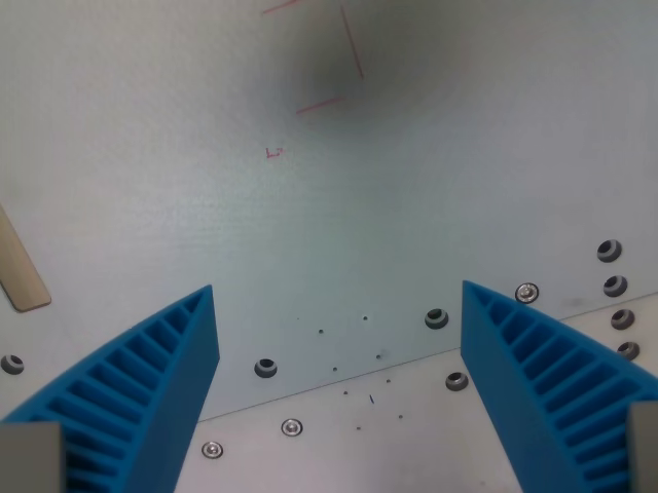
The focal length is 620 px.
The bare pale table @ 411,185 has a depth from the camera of 0.43 m.
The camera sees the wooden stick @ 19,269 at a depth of 0.45 m.
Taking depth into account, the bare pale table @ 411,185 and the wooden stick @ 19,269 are 0.29 m apart.
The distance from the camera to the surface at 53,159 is 0.42 m.
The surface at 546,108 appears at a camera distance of 0.42 m.
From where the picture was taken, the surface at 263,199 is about 0.43 m away.
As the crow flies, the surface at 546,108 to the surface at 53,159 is 0.33 m.
